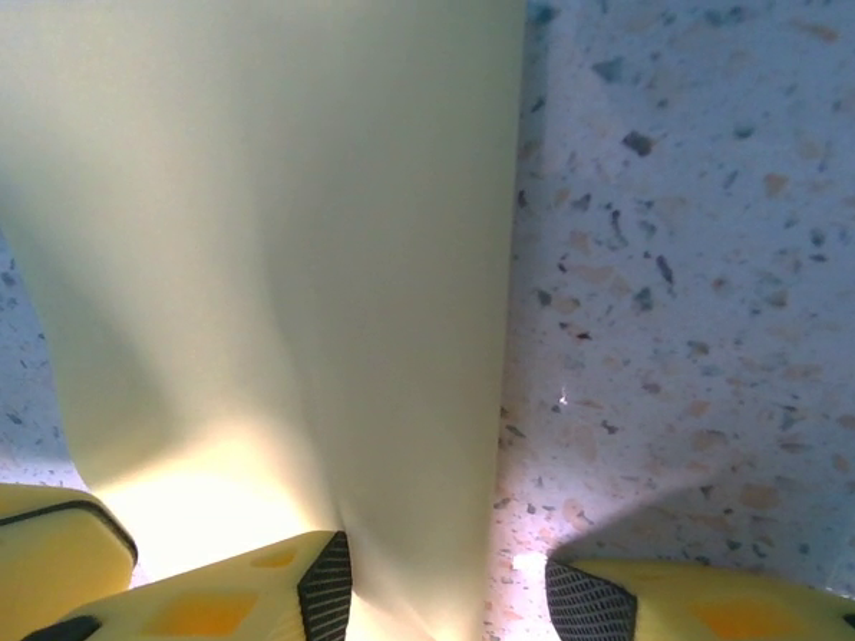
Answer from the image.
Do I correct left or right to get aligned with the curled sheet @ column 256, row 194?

left

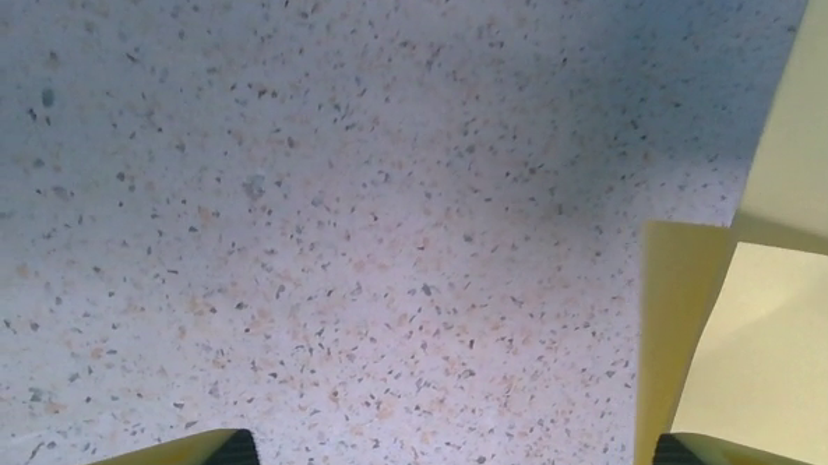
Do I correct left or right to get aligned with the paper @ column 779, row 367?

right

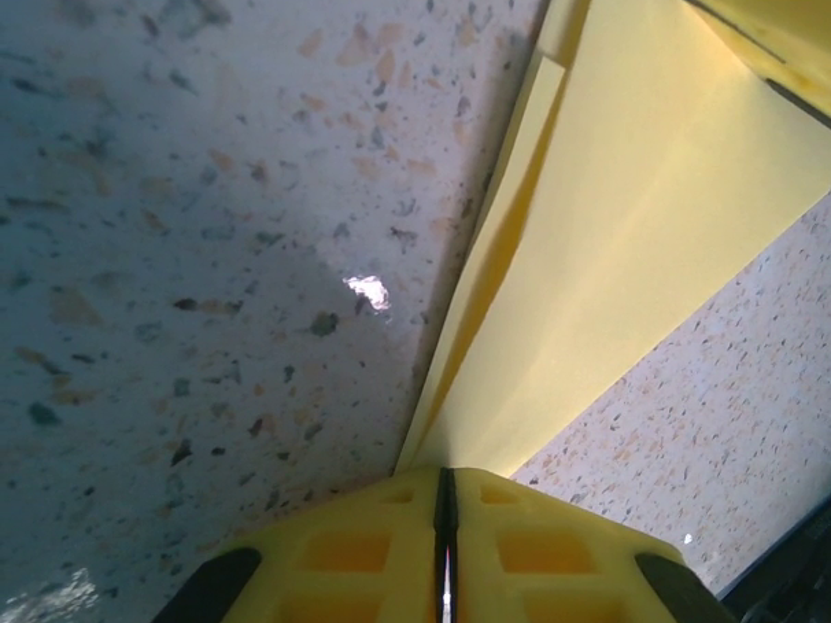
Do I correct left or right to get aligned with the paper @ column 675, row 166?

right

